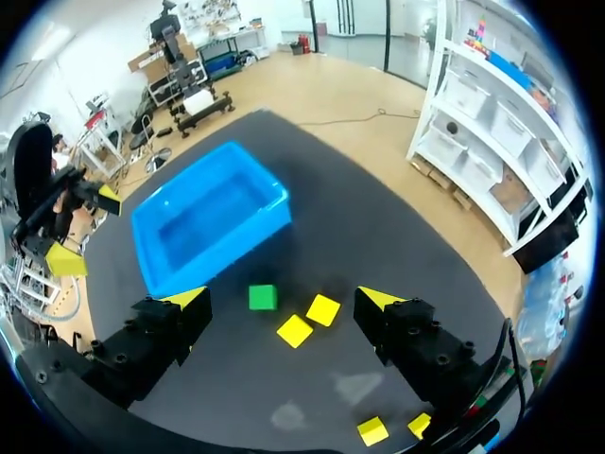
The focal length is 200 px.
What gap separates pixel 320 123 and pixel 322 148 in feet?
4.375

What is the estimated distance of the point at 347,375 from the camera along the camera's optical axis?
18.6 centimetres

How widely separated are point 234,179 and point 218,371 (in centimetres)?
32.7

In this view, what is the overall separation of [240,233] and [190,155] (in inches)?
12.63

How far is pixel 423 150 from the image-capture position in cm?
107.4

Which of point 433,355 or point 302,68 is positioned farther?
point 302,68

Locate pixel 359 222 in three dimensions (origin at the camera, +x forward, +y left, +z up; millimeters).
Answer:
(288, -103, -3)

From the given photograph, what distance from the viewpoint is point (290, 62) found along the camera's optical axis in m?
2.539

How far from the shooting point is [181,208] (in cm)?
33.5

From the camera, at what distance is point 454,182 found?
107.2 centimetres

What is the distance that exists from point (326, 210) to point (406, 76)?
9.977ft

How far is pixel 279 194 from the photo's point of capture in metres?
0.255

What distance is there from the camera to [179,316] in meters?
0.066

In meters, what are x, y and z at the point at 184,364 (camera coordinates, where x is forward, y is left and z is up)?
(0.208, 0.158, -0.214)

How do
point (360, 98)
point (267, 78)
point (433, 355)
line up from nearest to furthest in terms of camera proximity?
point (433, 355)
point (360, 98)
point (267, 78)

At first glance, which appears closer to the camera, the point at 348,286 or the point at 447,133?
the point at 348,286

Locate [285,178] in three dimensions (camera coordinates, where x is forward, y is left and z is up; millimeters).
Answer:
(349, 8, 75)

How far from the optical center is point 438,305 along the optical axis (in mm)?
205

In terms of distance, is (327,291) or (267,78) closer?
(327,291)

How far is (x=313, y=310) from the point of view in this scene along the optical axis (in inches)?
8.32

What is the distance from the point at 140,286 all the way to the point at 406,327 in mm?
394

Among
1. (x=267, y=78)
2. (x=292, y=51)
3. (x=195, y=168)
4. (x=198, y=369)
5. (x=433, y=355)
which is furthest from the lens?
(x=292, y=51)

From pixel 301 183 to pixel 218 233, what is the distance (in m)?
0.160
